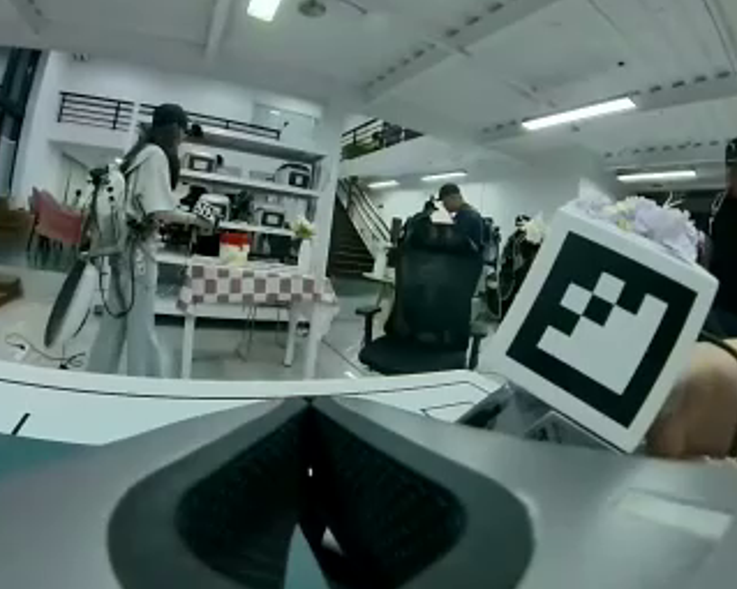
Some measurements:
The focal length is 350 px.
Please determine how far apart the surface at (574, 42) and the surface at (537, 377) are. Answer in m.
3.61
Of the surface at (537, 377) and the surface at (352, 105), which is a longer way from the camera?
surface at (352, 105)
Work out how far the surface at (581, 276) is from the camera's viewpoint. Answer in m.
0.11
